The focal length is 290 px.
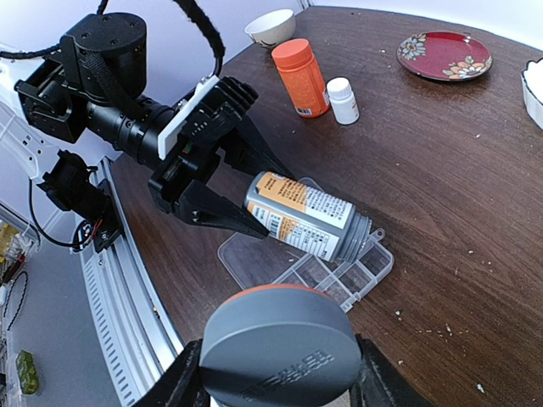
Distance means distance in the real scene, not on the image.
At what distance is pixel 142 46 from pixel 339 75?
0.353m

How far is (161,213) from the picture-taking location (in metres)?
0.422

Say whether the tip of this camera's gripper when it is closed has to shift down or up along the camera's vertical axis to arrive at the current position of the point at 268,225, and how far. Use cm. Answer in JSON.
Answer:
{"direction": "up", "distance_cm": 3.5}

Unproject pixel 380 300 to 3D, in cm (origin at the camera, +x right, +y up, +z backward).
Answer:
(9.4, -8.9, -23.7)

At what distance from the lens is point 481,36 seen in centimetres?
37.3

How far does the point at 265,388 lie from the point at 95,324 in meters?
0.402

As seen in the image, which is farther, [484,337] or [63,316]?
[63,316]

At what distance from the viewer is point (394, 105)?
36.0cm

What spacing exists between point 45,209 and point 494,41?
41.67 inches

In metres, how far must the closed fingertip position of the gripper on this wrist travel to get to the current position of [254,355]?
0.025

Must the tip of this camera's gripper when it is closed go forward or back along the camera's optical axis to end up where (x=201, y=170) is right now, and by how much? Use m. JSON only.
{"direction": "forward", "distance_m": 0.129}

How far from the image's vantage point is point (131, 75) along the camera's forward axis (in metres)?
0.185

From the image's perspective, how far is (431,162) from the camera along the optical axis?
0.955 ft

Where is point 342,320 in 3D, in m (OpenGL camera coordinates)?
(0.019, -0.034, -0.077)

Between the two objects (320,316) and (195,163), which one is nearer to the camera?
(320,316)

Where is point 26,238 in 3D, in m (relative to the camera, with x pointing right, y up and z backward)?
(-0.667, -0.100, -0.566)

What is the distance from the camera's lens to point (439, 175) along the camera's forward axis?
27.9 centimetres

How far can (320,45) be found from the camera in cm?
52.9

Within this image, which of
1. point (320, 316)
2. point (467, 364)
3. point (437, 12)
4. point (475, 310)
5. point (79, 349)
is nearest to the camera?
point (320, 316)

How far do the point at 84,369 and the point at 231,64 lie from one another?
682mm

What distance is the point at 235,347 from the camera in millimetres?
70

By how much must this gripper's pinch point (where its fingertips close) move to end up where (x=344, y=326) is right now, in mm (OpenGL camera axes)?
(18, 19, 17)

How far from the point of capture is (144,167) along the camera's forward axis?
52.2 centimetres

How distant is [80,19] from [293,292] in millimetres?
705

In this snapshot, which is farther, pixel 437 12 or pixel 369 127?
pixel 437 12

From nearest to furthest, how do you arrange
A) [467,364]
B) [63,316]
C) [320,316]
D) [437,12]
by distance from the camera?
[320,316] → [467,364] → [63,316] → [437,12]

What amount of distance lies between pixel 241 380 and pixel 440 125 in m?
0.356
